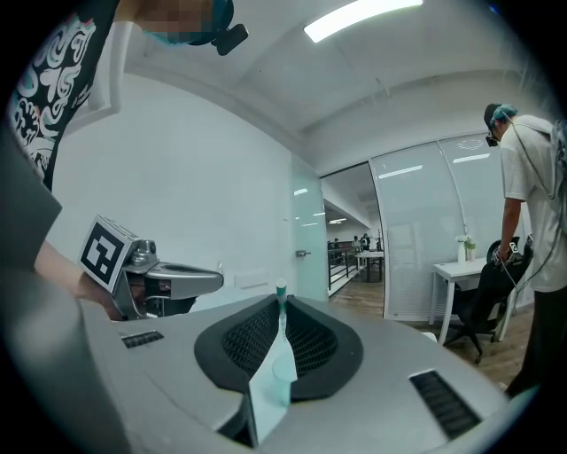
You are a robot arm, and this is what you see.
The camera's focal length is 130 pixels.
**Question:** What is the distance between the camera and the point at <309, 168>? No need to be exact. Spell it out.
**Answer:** Two hundred six centimetres.

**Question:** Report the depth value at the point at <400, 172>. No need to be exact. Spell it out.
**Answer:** One hundred forty-one centimetres.

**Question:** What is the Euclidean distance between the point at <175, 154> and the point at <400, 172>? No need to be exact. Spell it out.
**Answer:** Two hundred forty-eight centimetres.

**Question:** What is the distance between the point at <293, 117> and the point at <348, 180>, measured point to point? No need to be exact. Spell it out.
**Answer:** One hundred fifty-four centimetres.

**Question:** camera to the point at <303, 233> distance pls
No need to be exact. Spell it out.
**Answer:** One hundred seventy centimetres.

